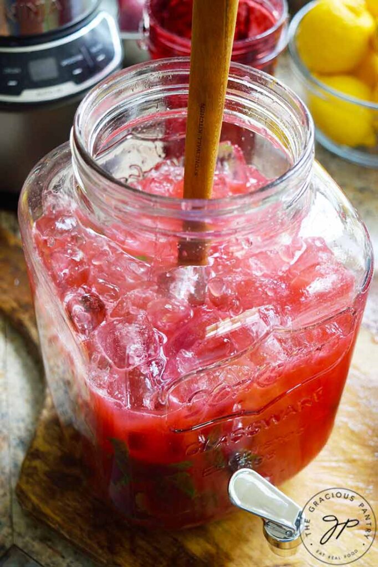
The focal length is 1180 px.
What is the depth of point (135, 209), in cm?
54.6
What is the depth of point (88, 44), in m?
0.80
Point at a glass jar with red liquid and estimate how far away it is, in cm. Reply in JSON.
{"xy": [175, 317], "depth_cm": 56.8}
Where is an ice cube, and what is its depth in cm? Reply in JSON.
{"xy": [128, 340], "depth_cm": 55.9}
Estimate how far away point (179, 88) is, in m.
0.62
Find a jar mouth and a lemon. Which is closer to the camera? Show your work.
Jar mouth: at (182, 67), depth: about 60.8 cm
Lemon: at (344, 112), depth: about 84.7 cm
Depths: 60.8 < 84.7
Closer: jar mouth
